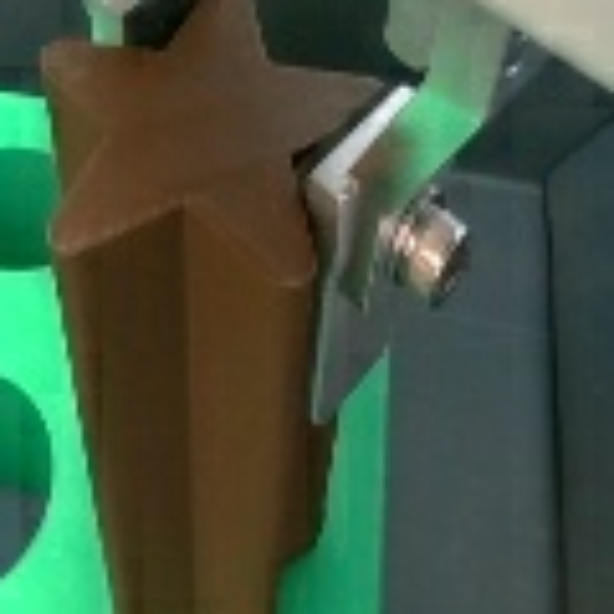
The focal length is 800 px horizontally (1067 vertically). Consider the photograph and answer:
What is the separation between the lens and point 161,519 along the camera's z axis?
0.500ft

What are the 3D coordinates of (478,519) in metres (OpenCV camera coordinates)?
(0.056, 0.053, 0.266)

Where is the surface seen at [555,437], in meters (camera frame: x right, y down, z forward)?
(0.085, 0.034, 0.285)

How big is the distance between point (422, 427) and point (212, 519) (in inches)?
5.47

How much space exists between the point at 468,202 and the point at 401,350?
6.3 centimetres

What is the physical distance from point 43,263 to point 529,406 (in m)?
0.176

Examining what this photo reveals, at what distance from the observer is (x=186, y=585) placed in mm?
173

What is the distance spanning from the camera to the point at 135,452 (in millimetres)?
138

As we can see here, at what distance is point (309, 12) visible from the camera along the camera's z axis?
31.7cm

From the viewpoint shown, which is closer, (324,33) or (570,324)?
(570,324)

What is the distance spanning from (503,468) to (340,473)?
8.7 centimetres

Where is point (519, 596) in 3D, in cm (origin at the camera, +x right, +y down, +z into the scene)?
(6.7, 6.9, 25.5)

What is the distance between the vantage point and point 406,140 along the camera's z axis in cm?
11.5

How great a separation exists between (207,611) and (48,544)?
0.045 meters

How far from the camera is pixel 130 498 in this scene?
14.5cm

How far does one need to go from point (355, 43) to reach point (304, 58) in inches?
0.80

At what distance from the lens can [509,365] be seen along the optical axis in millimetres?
296

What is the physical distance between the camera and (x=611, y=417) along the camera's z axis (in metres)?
0.268

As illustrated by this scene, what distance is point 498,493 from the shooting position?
271mm
